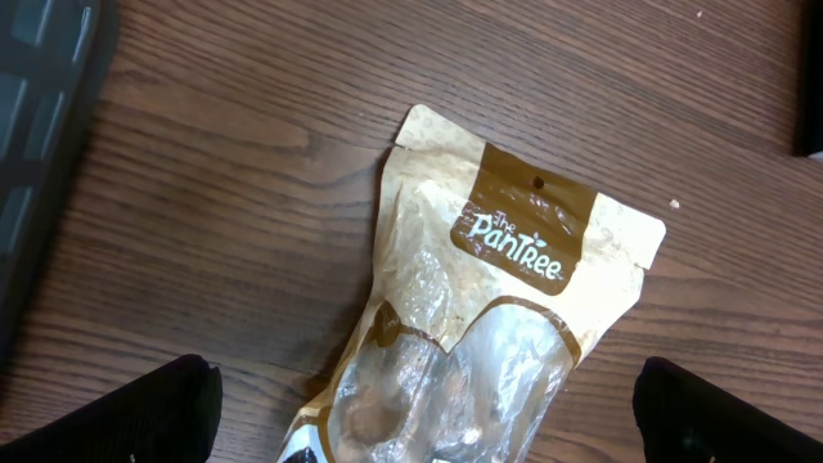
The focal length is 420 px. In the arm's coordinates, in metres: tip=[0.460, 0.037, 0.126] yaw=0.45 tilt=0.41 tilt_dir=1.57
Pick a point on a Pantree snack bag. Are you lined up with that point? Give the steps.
Pantree snack bag: at (512, 252)
Spot straight below the gripper: (364, 274)
Error right in the picture ≈ 0.072 m
Error up in the picture ≈ 0.014 m
Picture right, in the arm's axes = (cos(yaw), sin(yaw)) = (cos(0.45), sin(0.45)) = (0.900, 0.435)
Picture up, in the arm's axes = (-sin(yaw), cos(yaw)) = (-0.435, 0.900)
Move = error right * picture right + error up * picture up = 0.072 * (0.900, 0.435) + 0.014 * (-0.435, 0.900) = (0.059, 0.044) m
Target = tip + move = (0.460, 0.037) + (0.059, 0.044) = (0.519, 0.081) m
Length of the move = sqrt(0.059^2 + 0.044^2) = 0.074 m
Lined up (within 0.02 m)? 0.074 >= 0.02, so no
